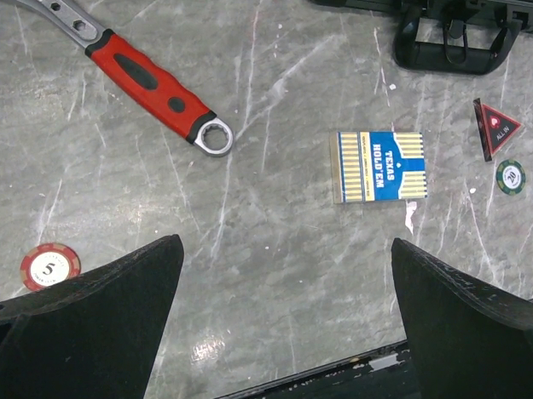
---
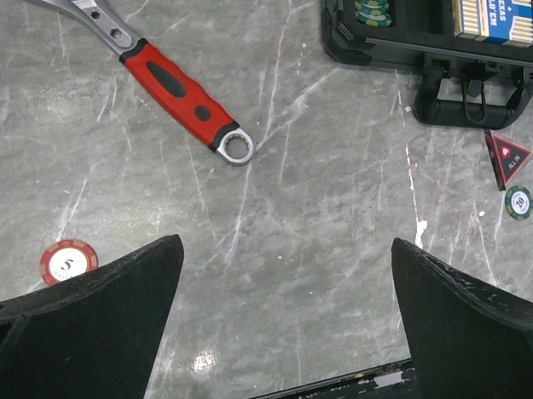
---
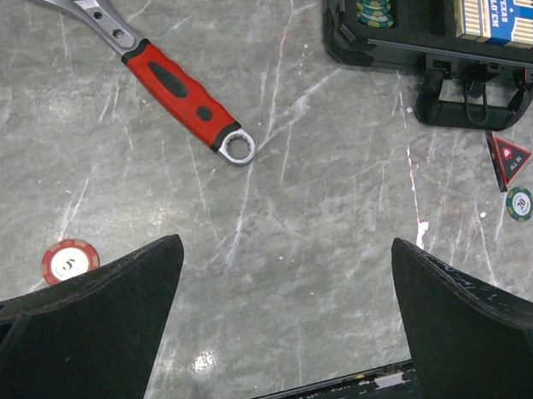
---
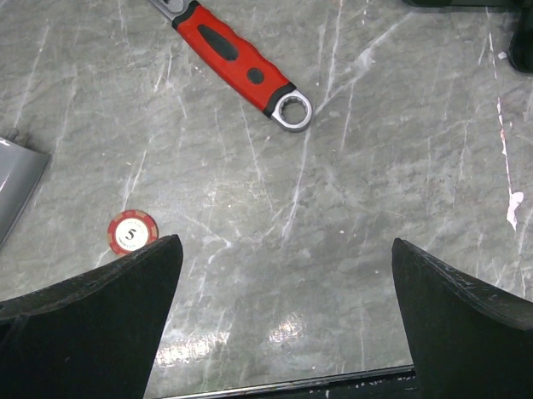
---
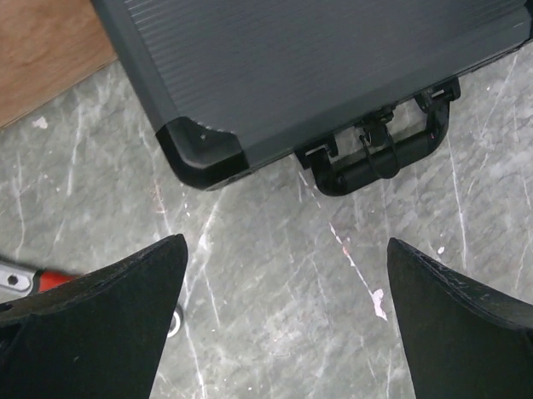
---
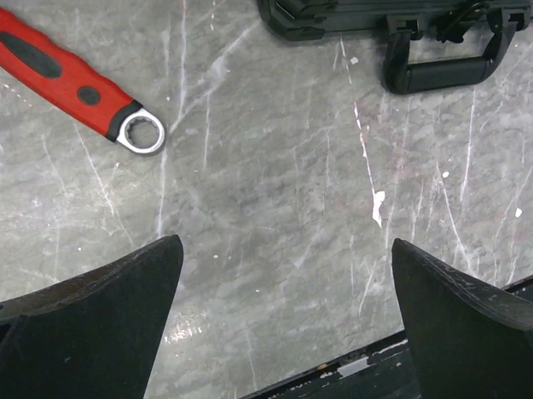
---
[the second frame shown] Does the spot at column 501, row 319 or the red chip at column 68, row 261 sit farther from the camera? The red chip at column 68, row 261.
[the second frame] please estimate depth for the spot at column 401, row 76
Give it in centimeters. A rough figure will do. 38 centimetres.
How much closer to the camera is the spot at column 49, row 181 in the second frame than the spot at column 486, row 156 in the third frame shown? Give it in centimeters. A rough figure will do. 9 centimetres.
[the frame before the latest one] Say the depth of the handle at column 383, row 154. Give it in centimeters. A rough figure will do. 33 centimetres.
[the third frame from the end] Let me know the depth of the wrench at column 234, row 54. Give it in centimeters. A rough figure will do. 30 centimetres.
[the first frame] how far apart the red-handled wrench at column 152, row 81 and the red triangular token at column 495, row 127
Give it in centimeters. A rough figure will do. 35 centimetres.
